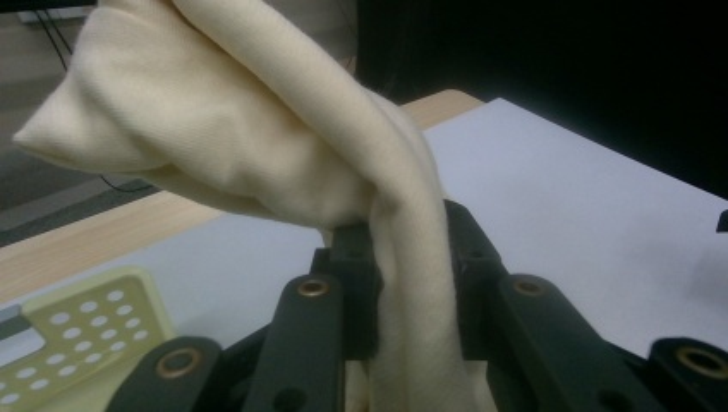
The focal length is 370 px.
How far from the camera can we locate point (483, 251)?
0.08 m

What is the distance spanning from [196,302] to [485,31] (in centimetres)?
115.6

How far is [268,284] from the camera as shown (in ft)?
1.12

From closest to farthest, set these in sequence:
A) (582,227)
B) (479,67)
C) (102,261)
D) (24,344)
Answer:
(24,344) < (102,261) < (582,227) < (479,67)

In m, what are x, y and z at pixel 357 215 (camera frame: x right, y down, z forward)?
(-0.002, 0.002, 0.092)

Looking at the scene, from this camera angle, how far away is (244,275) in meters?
0.35

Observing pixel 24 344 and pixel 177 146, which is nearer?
pixel 177 146

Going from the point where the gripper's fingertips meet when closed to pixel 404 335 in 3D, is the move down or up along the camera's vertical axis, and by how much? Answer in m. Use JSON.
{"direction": "down", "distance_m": 0.021}

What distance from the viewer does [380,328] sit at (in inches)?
3.29

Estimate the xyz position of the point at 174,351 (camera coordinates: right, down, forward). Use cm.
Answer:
(-3.1, 2.3, 6.0)

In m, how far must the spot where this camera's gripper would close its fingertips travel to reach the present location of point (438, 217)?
0.03

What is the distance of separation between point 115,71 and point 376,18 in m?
1.60

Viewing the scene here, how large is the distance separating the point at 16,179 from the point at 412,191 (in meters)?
1.68

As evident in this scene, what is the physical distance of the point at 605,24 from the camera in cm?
77.7

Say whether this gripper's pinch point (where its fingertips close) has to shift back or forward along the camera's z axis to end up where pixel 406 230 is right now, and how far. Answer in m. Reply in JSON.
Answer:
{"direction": "back", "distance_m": 0.033}

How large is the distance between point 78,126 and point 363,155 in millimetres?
62

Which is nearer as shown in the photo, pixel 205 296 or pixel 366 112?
pixel 366 112

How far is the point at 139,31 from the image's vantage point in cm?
8.1

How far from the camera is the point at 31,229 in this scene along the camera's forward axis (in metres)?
1.20

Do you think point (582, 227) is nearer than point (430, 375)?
No

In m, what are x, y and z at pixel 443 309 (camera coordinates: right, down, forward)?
(0.016, 0.021, 0.077)

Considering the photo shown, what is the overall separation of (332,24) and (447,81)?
63.7 centimetres

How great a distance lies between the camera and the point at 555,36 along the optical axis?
2.953 feet

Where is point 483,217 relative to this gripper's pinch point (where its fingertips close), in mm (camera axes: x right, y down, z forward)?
(128, 5, 316)

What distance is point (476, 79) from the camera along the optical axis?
3.991 ft

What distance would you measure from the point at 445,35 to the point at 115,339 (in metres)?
1.39

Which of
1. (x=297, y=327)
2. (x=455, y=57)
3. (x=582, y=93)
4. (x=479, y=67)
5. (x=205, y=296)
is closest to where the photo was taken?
(x=297, y=327)
